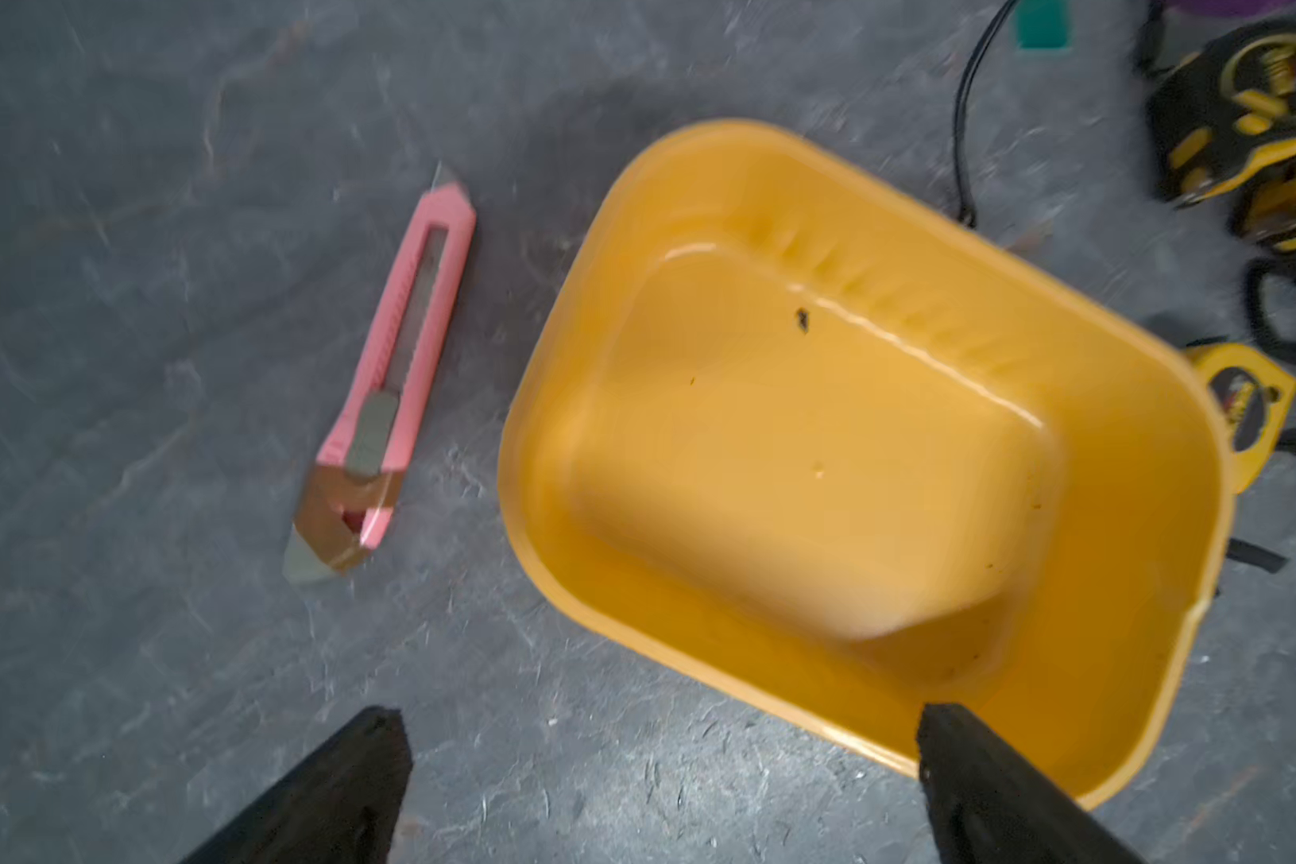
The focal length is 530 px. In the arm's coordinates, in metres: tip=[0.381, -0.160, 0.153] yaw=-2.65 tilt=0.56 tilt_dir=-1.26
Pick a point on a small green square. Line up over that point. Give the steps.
Small green square: pixel (1040, 10)
Spot straight below the gripper: (623, 634)
Offset right in the picture: about 0.207 m
Offset up in the picture: about 0.260 m
Picture right, in the arm's axes = (cos(yaw), sin(yaw)) = (cos(-2.65), sin(-2.65)) = (-0.882, -0.472)
Picture up, in the arm's axes = (-sin(yaw), cos(yaw)) = (0.472, -0.882)
Move = offset right * picture right + offset up * picture up = 0.207 * (-0.882, -0.472) + 0.260 * (0.472, -0.882) = (-0.060, -0.327) m
Goal = tip + move = (0.381, -0.160) + (-0.060, -0.327) = (0.321, -0.487) m
Distance to move = sqrt((-0.060)^2 + (-0.327)^2) = 0.332 m
Lined up to begin with (within 0.02 m)? 0.332 >= 0.02, so no
